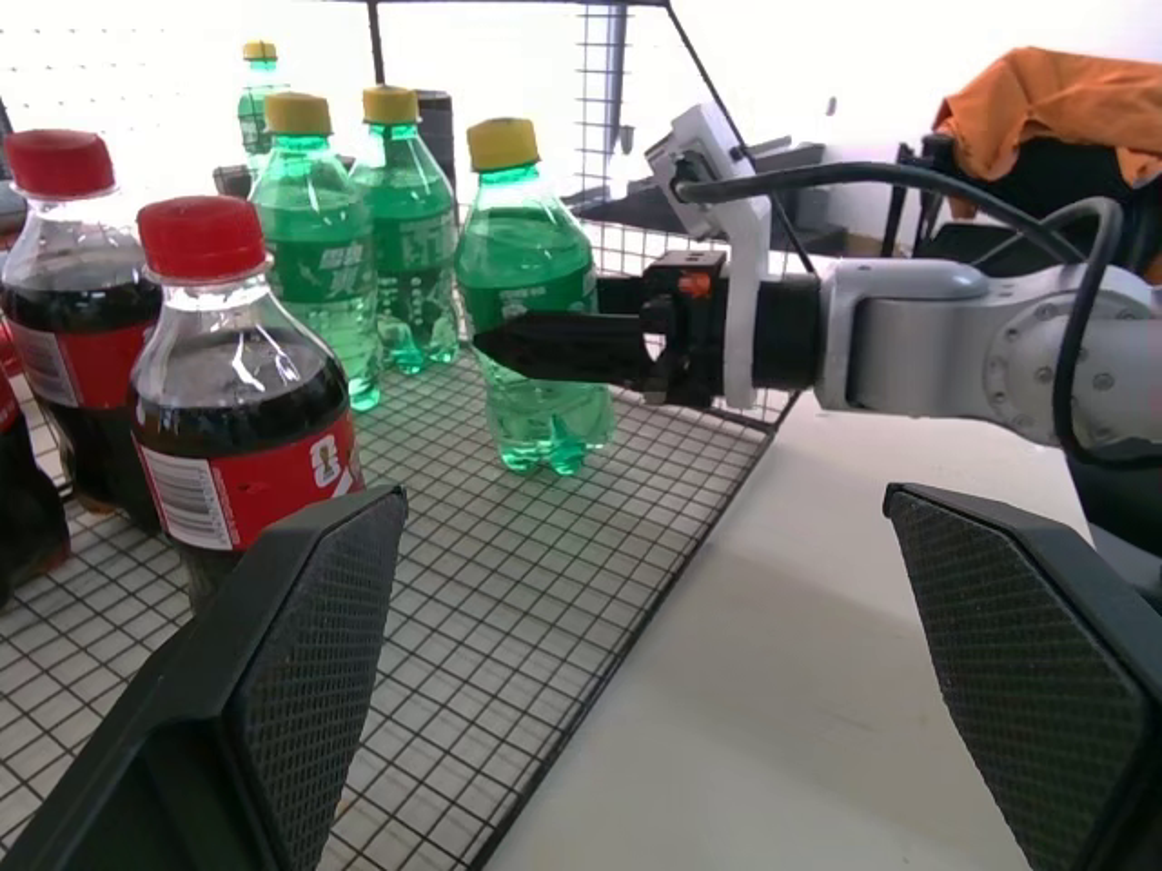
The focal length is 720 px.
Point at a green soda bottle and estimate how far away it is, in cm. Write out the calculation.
Position in the image: (405, 189)
Endpoints: (384, 87), (432, 361)
Apparent span = √((432 − 384)² + (361 − 87)²) = 278 px
Real span ≈ 15.7 cm
Depth = focal length × real span / apparent span = 720 × 15.7 / 278 = 40.7 cm
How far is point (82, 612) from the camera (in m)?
0.27
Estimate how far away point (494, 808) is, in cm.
21.4
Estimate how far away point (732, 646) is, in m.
0.27
